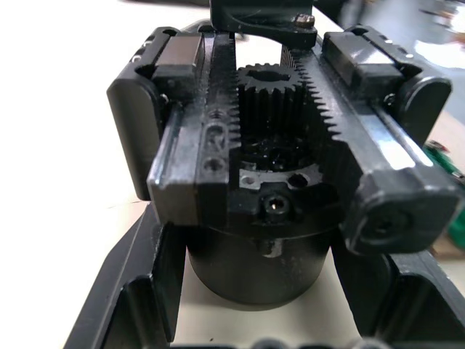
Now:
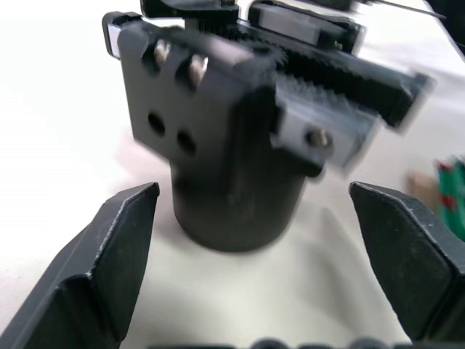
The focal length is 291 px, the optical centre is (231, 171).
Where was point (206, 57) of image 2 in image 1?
moved
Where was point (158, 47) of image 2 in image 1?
moved
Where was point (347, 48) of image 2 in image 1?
moved
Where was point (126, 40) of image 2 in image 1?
moved
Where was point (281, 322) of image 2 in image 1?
out of view
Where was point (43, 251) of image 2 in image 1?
out of view
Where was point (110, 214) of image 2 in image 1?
on the gripper
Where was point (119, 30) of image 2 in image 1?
moved
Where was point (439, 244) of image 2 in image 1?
on the gripper
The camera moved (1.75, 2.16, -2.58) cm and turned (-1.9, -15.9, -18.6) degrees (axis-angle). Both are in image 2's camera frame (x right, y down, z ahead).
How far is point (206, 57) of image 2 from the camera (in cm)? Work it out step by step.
In image 1: it moved, so can't triangulate
Depth ≈ 6.2 cm
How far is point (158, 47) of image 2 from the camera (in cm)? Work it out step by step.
In image 1: it moved, so can't triangulate
Depth ≈ 6.9 cm
